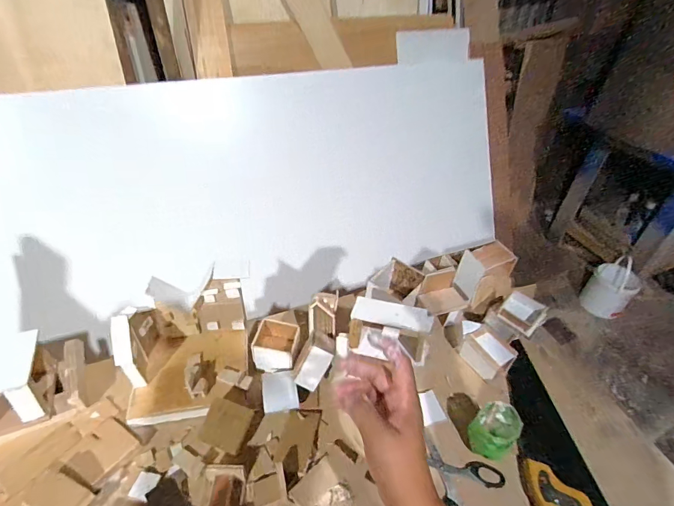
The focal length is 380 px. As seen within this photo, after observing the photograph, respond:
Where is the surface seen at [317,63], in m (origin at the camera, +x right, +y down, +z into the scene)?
(-0.059, -0.576, 1.153)

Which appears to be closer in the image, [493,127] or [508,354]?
[508,354]

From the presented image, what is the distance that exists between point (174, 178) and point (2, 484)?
70.0 cm

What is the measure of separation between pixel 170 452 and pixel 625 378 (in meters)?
1.996

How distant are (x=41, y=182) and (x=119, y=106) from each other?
244 millimetres

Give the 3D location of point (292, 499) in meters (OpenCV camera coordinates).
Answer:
(-0.057, 0.317, 0.487)

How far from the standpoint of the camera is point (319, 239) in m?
1.142

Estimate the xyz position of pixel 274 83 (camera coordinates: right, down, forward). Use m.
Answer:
(-0.171, -0.467, 1.044)

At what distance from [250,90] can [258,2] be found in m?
0.248

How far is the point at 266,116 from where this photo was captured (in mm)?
1048

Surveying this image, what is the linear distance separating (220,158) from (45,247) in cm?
45.4

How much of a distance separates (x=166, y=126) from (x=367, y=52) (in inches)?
28.08

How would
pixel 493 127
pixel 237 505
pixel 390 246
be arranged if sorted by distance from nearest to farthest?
1. pixel 237 505
2. pixel 390 246
3. pixel 493 127

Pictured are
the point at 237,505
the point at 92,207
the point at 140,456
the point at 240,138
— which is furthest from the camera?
the point at 240,138

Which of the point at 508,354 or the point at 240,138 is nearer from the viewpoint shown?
the point at 508,354

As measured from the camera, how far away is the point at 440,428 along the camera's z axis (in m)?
0.570

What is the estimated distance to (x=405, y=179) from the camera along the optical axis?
4.181 feet

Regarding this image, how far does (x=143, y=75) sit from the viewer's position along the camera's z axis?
1.063 meters

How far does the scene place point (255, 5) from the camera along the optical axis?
3.378 ft

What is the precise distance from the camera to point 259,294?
108.6cm

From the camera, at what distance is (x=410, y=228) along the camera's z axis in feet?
4.233

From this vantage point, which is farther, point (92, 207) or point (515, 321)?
point (92, 207)

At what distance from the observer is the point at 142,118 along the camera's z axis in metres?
0.916
